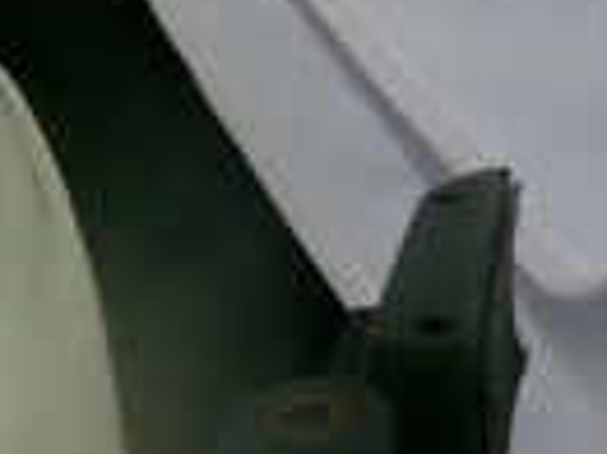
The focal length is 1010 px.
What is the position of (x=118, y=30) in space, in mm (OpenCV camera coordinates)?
(-53, -59, 324)

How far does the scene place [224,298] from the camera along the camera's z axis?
0.251 meters

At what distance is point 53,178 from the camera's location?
0.279 m

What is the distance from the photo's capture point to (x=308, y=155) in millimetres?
177

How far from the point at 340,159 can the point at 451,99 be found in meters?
0.022

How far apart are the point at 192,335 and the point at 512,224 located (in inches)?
6.25

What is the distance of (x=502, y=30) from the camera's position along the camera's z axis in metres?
0.168

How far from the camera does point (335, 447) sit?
0.227 feet

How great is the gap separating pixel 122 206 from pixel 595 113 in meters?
0.153

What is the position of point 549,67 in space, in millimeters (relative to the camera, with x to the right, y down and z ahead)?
(40, -26, 161)

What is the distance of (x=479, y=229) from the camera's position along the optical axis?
0.301 feet

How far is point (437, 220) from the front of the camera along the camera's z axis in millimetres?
94

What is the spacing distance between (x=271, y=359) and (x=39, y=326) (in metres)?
0.054

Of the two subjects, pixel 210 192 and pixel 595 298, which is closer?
pixel 595 298

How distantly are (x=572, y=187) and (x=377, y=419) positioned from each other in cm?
8.7

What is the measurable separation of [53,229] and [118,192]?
0.020 metres

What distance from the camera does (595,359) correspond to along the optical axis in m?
0.131

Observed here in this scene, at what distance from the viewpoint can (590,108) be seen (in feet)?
0.507

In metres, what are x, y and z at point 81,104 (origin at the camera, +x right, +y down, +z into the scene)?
(-0.060, -0.035, 0.307)
